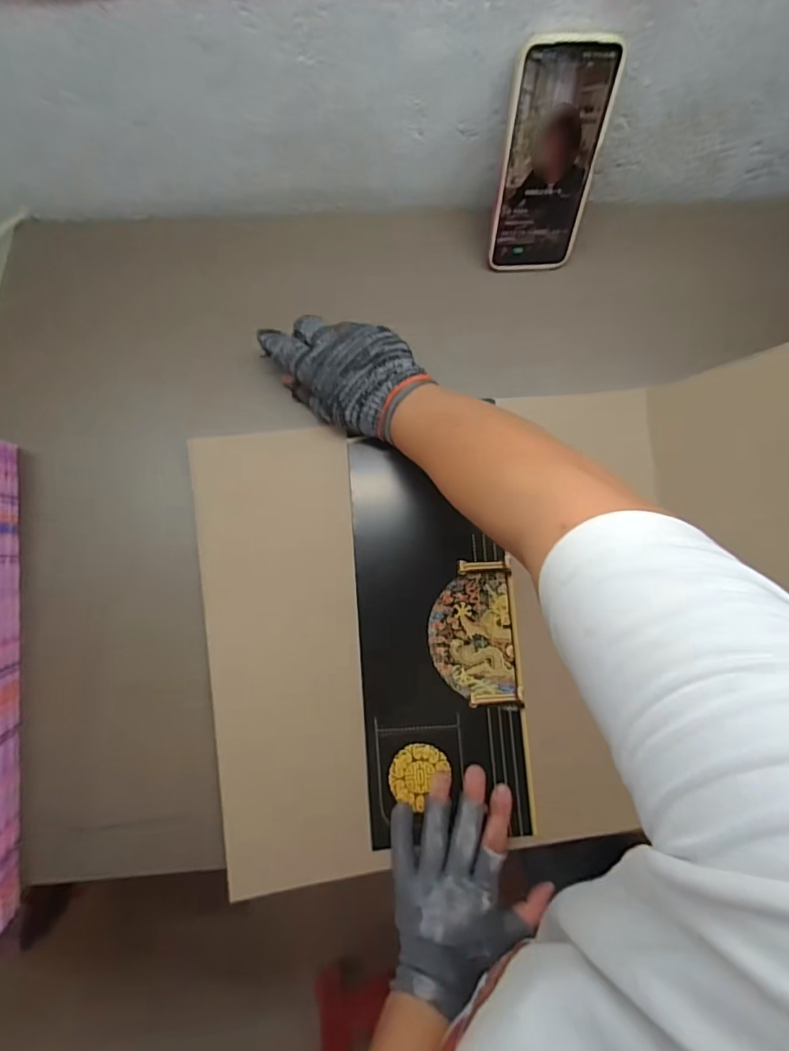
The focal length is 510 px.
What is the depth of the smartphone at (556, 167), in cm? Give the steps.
Edges: (576, 33), (528, 270)
Real size parallel to the image plane: about 20.6 cm
Size in pixels = sqrt((576 - 528)^2 + (270 - 33)^2) = 242 px
Depth = focal length * real size / size in pixels = 510 * 20.6 / 242 = 43.4 cm
